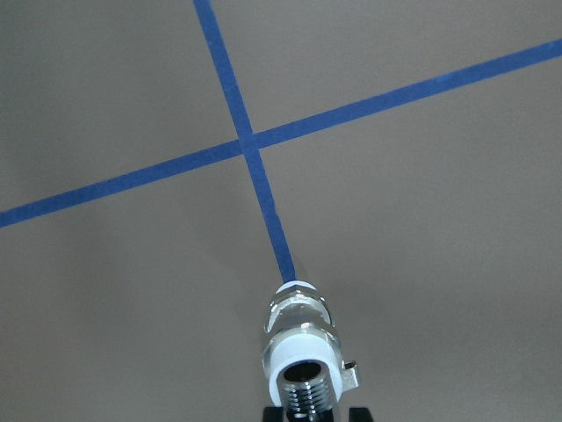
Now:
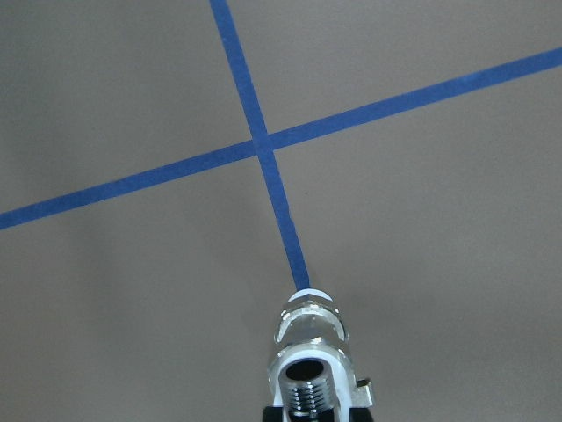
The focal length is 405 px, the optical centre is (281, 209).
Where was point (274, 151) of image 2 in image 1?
[259, 150]
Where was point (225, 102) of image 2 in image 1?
[211, 103]
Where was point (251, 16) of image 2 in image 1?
[235, 20]
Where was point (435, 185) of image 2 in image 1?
[413, 181]
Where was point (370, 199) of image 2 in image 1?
[352, 194]
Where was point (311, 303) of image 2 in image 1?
[298, 293]
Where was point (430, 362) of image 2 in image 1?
[412, 349]
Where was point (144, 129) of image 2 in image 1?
[134, 130]
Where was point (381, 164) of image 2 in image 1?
[362, 161]
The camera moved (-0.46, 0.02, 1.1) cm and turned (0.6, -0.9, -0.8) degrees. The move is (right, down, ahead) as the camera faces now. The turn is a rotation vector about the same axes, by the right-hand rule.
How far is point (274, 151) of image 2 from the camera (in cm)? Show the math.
In image 1: (259, 150)
Lens distortion: small
Corrected for the turn = (259, 150) rotated by (-0.6, 0.9, 0.8) degrees = (266, 154)
Shift in x = 266 - 274 = -8 px, too small to triangulate
Depth by eye: about 24.6 cm
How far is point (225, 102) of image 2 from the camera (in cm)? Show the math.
In image 1: (211, 103)
Lens distortion: small
Corrected for the turn = (211, 103) rotated by (-0.6, 0.9, 0.8) degrees = (219, 107)
Shift in x = 219 - 225 = -6 px, too small to triangulate
Depth by eye: about 24.4 cm
